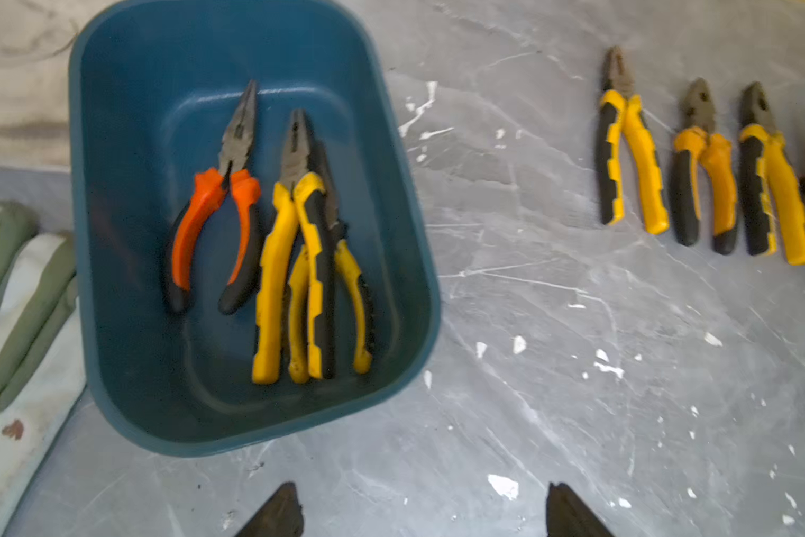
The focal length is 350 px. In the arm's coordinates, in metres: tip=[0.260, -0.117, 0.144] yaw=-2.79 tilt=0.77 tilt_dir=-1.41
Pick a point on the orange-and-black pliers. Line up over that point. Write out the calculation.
Orange-and-black pliers: at (227, 178)
Spot straight below the gripper: (379, 448)
Gap right in the picture ~ -0.108 m
Gap up in the picture ~ 0.162 m
Picture right, in the arm's axes = (cos(yaw), sin(yaw)) = (cos(-2.79), sin(-2.79)) = (-0.939, -0.344)
Picture up, in the arm's axes = (-sin(yaw), cos(yaw)) = (0.344, -0.939)
Move = gap right * picture right + gap up * picture up = -0.108 * (-0.939, -0.344) + 0.162 * (0.344, -0.939) = (0.157, -0.115) m
New position = tip + move = (0.260, -0.117) + (0.157, -0.115) = (0.417, -0.232) m
Length of the move = sqrt(0.157**2 + (-0.115)**2) = 0.195 m
Lined up to begin with (within 0.02 m)? 0.195 >= 0.02, so no
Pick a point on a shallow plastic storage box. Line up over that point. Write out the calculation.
Shallow plastic storage box: at (166, 57)
Spot straight below the gripper: (379, 448)
Gap right in the picture ~ -0.145 m
Gap up in the picture ~ 0.226 m
Picture right, in the arm's axes = (cos(yaw), sin(yaw)) = (cos(-2.79), sin(-2.79)) = (-0.939, -0.344)
Picture up, in the arm's axes = (-sin(yaw), cos(yaw)) = (0.344, -0.939)
Move = gap right * picture right + gap up * picture up = -0.145 * (-0.939, -0.344) + 0.226 * (0.344, -0.939) = (0.214, -0.162) m
New position = tip + move = (0.260, -0.117) + (0.214, -0.162) = (0.474, -0.279) m
Length of the move = sqrt(0.214**2 + (-0.162)**2) = 0.268 m
Lined up to begin with (within 0.02 m)? 0.268 >= 0.02, so no
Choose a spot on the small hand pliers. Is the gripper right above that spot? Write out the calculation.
Small hand pliers: at (699, 145)
Spot straight below the gripper: (379, 448)
Gap right in the picture ~ 0.270 m
Gap up in the picture ~ 0.229 m
Picture right, in the arm's axes = (cos(yaw), sin(yaw)) = (cos(-2.79), sin(-2.79)) = (-0.939, -0.344)
Picture up, in the arm's axes = (-sin(yaw), cos(yaw)) = (0.344, -0.939)
Move = gap right * picture right + gap up * picture up = 0.270 * (-0.939, -0.344) + 0.229 * (0.344, -0.939) = (-0.175, -0.308) m
New position = tip + move = (0.260, -0.117) + (-0.175, -0.308) = (0.085, -0.425) m
Length of the move = sqrt((-0.175)**2 + (-0.308)**2) = 0.354 m
Lined up (within 0.02 m)? 0.354 >= 0.02, so no
